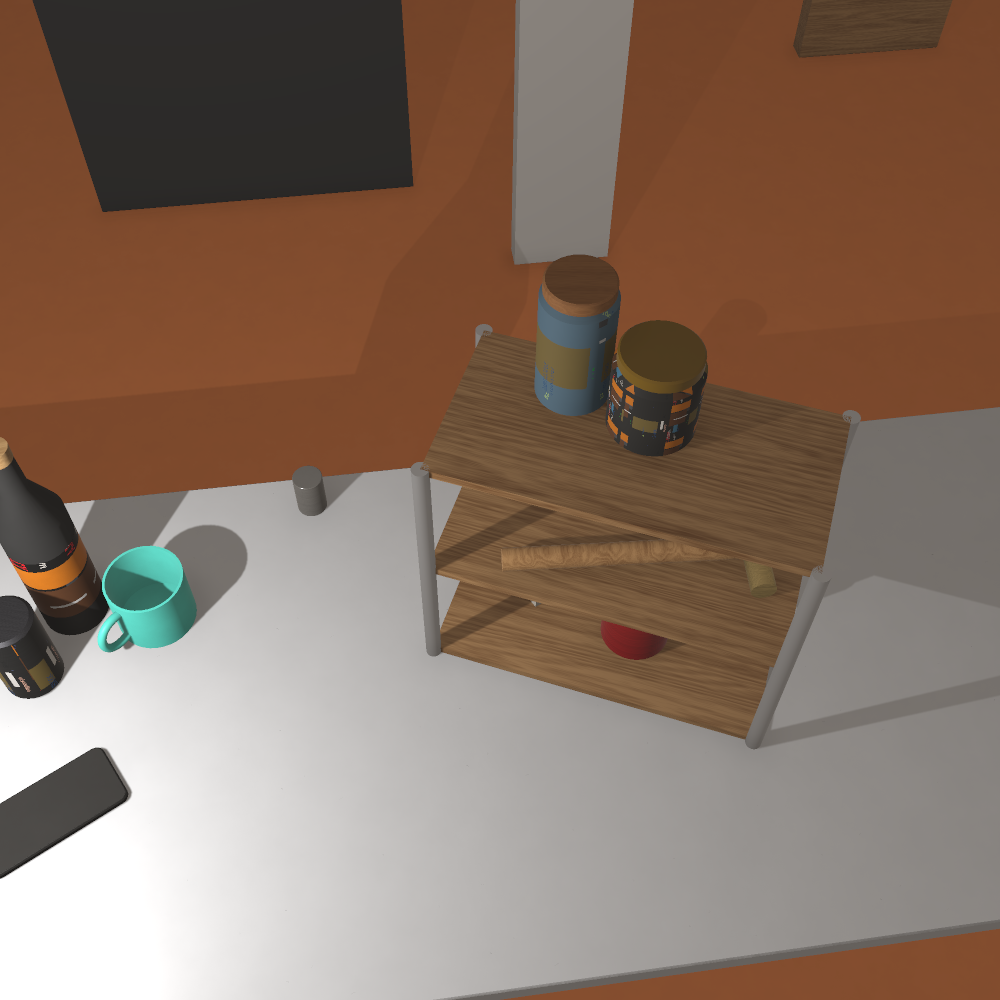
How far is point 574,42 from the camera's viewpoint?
8.422 feet

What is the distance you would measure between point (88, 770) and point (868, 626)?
2.960ft

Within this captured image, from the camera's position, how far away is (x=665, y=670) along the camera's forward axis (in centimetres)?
136.3

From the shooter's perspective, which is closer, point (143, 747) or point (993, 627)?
point (143, 747)

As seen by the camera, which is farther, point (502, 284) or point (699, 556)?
point (502, 284)

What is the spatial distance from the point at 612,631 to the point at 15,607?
65.2 centimetres

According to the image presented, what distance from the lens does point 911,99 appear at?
3.495 meters

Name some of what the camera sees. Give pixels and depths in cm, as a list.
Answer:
- cylinder [309,490]: 145.8 cm
- can [26,651]: 127.6 cm

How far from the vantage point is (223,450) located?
2689mm

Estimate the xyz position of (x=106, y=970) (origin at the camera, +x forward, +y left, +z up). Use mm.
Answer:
(1171, 387, -463)

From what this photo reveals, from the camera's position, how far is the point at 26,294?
9.789 feet

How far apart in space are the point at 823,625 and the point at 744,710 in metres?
0.160

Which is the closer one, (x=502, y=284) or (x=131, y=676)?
(x=131, y=676)

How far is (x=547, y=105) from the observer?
2.685m

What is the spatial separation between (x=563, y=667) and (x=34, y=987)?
24.89 inches

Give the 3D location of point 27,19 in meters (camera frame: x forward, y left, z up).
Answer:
(3.713, 1.475, 1.500)

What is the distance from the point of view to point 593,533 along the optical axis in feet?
4.178

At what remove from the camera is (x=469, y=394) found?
116.9cm
